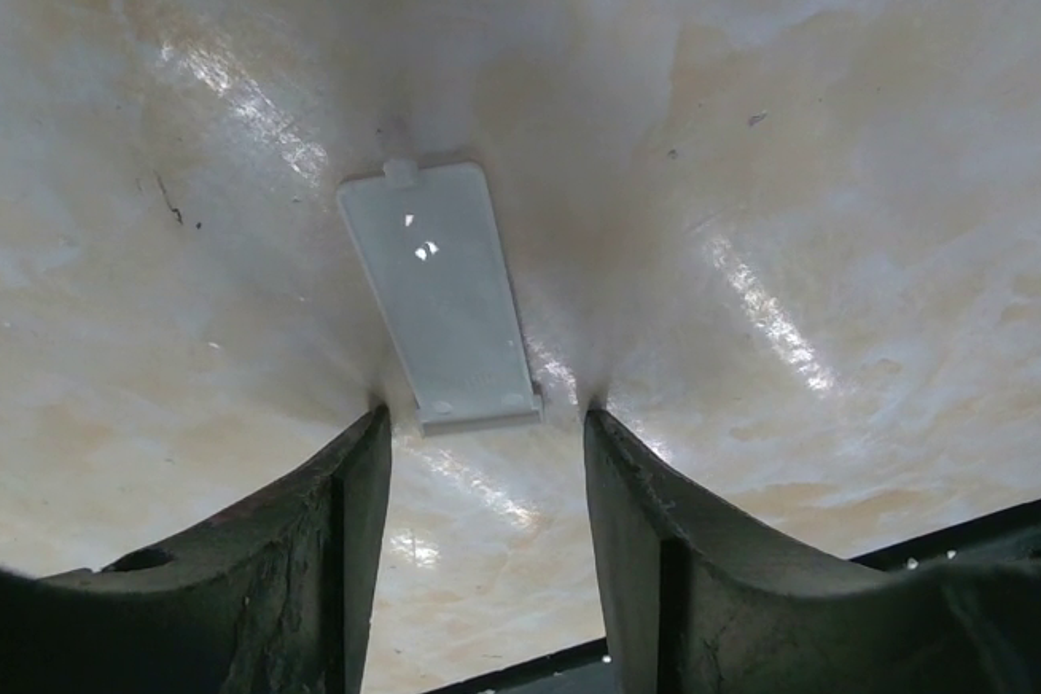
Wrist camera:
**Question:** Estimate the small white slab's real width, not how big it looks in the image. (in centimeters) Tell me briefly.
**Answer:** Close to 2.4 centimetres.

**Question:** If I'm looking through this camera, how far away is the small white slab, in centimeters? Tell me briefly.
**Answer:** Maybe 11.2 centimetres.

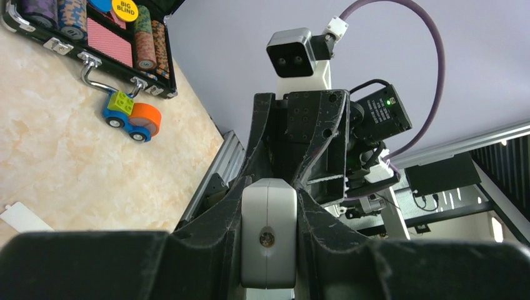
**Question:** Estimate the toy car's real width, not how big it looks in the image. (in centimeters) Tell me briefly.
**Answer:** Close to 5.3 centimetres.

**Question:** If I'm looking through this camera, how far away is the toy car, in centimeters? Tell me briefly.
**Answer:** Maybe 46.5 centimetres.

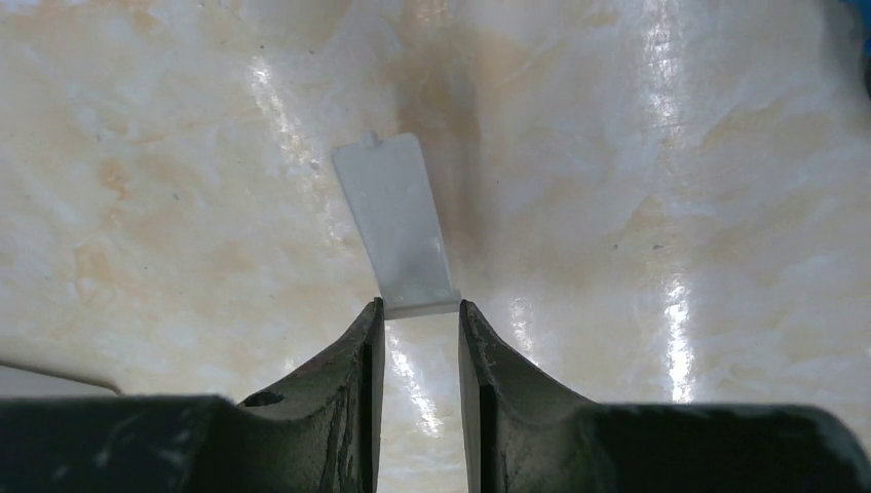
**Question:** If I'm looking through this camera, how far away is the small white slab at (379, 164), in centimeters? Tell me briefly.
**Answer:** Maybe 11.3 centimetres.

